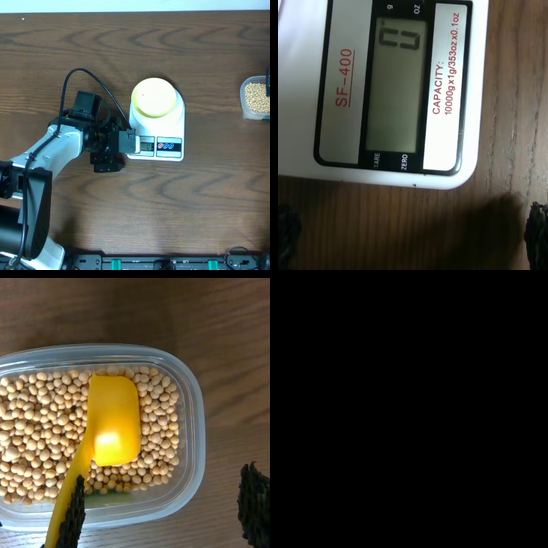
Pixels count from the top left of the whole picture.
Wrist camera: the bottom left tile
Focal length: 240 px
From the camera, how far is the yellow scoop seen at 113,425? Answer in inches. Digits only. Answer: 5.9
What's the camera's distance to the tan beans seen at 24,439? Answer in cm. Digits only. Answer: 15.7
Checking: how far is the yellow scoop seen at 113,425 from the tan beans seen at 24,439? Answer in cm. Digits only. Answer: 6.2
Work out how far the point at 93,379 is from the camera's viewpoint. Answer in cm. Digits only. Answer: 15.8
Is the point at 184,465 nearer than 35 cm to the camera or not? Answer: Yes
